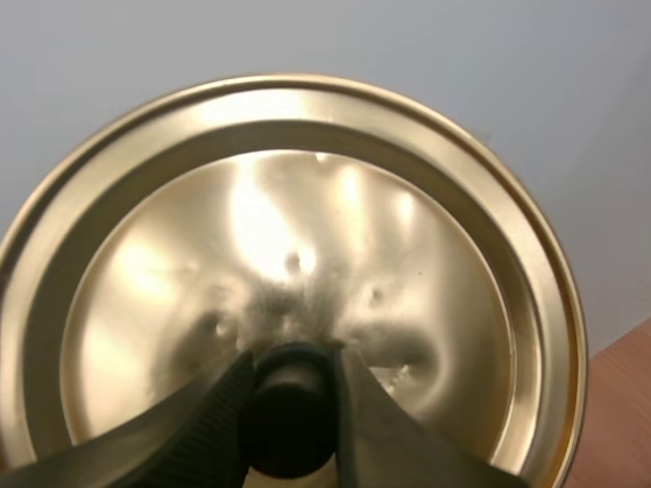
How far from the camera would you say the lid located at (311, 210) is? Write numbers in words. -> One hundred fifty-one millimetres.
Tell me which of pixel (77, 313) and the black knob located at (288, 414) sits nearer to the lens. -> The black knob located at (288, 414).
Can you tell me whether pixel (299, 253) or pixel (609, 57) is closer to the camera? -> Pixel (299, 253).
Of pixel (247, 46) and pixel (383, 262), which sits deeper in the scene? -> Pixel (247, 46).
